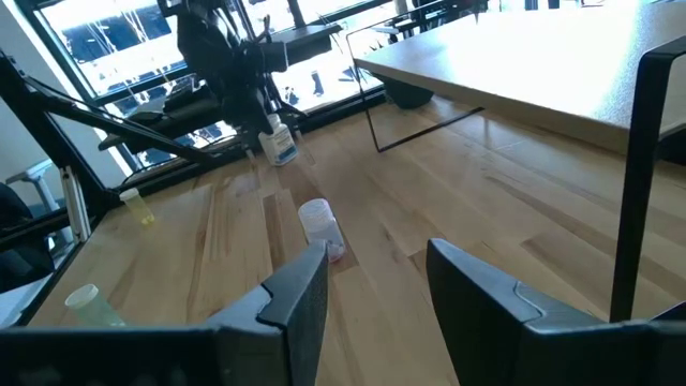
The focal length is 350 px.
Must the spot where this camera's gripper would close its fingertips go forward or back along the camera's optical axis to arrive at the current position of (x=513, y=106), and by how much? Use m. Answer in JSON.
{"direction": "forward", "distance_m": 0.102}

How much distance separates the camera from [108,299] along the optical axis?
1.386 ft

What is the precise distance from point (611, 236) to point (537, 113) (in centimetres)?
16.9

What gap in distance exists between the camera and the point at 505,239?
32.1 centimetres

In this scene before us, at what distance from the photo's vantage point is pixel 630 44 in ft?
0.766

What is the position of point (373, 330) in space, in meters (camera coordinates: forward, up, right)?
(0.279, -0.111, 0.019)

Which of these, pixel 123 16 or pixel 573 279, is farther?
pixel 123 16

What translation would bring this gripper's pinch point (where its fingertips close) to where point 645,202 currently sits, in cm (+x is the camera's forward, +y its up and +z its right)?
(4.5, 1.4, 12.2)

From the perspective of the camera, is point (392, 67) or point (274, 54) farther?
point (274, 54)

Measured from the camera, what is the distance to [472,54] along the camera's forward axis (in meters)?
0.324

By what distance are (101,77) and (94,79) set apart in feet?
0.169

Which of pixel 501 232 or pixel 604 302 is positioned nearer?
pixel 604 302

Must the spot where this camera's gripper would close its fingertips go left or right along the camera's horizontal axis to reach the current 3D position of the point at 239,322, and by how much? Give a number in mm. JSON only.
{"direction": "left", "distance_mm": 29}

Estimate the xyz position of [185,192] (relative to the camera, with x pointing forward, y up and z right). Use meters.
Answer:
(0.646, 0.000, -0.306)

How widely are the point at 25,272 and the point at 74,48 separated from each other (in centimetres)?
219.3

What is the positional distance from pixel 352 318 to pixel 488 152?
0.292 metres

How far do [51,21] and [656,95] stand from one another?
3619 mm

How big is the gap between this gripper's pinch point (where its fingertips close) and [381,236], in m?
0.269

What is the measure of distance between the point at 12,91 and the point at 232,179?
14.51 inches

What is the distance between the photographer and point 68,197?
0.623 m

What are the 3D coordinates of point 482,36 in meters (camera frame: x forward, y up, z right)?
(0.370, 0.166, 0.142)

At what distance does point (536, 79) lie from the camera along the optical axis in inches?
8.90

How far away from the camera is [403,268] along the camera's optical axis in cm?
32.7

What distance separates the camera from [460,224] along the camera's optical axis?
0.355m

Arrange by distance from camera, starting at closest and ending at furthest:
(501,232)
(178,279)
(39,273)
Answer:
(501,232) < (178,279) < (39,273)

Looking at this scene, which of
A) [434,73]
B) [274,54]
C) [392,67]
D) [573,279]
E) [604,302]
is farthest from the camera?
[274,54]

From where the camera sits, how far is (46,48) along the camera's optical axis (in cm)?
261.2
